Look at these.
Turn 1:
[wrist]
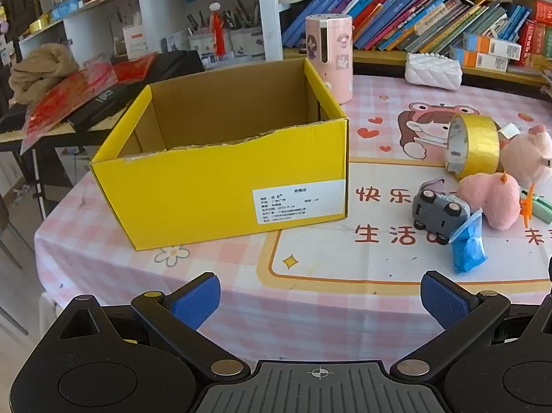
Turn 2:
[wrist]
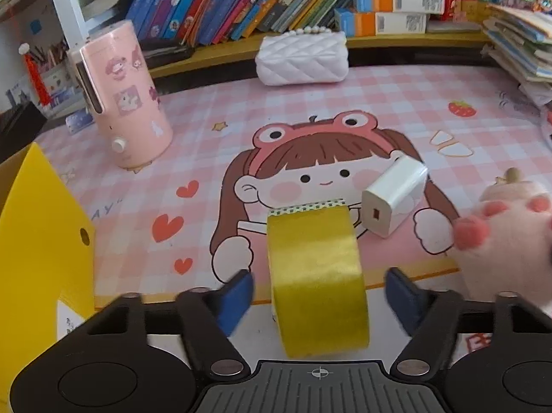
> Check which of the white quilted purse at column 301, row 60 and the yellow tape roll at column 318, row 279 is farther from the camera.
The white quilted purse.
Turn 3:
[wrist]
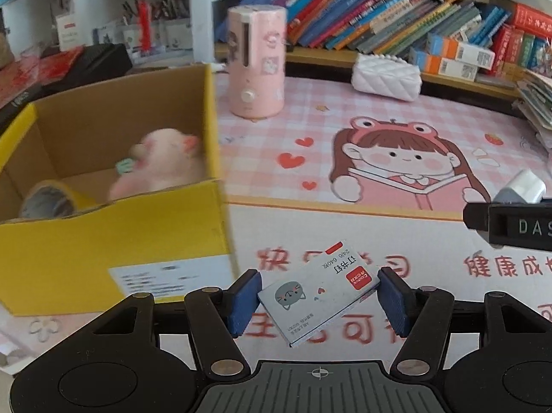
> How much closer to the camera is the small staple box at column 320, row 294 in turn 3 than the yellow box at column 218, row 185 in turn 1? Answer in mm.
140 millimetres.
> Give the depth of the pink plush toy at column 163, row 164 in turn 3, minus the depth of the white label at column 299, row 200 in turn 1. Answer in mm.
-93 millimetres.
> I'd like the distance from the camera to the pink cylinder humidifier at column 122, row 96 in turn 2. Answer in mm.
About 273 millimetres.
